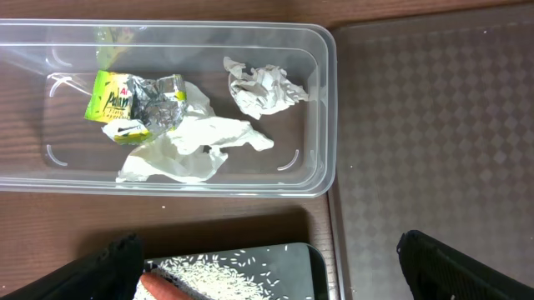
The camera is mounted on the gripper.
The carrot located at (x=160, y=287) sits 24.3 centimeters from the gripper's fingertips.
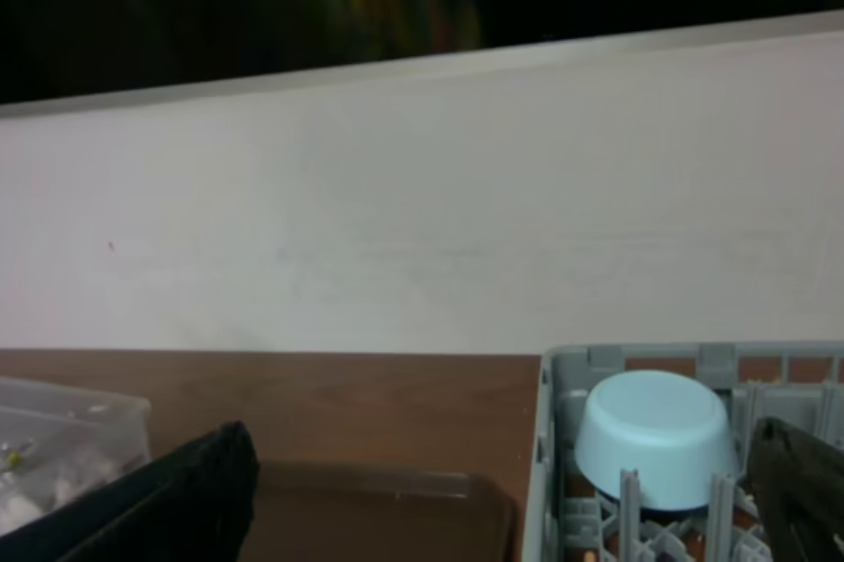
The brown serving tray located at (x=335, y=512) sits 38.7 centimeters from the gripper's fingertips.
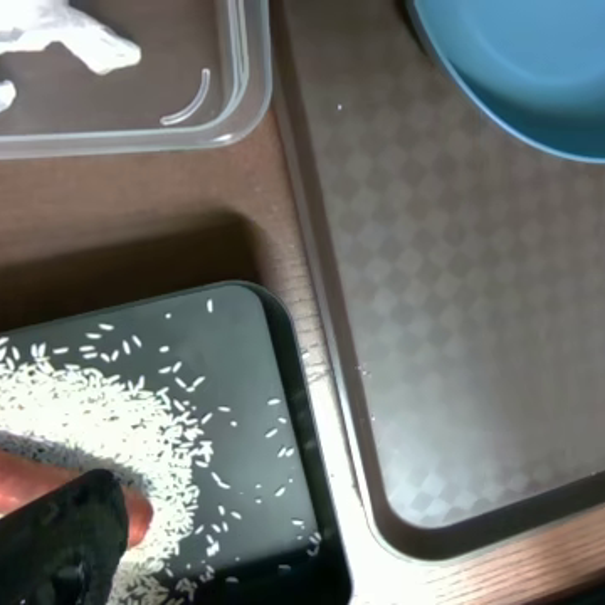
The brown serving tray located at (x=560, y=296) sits 24.6 centimeters from the gripper's fingertips.
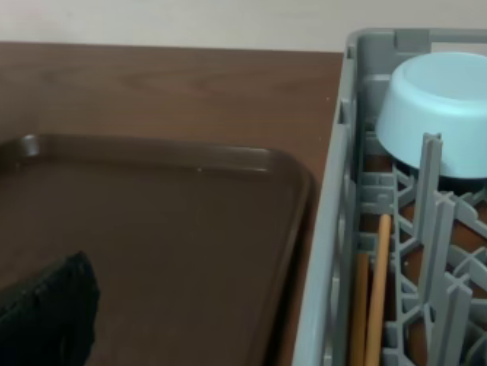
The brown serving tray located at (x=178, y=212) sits 29.3 centimeters from the gripper's fingertips.
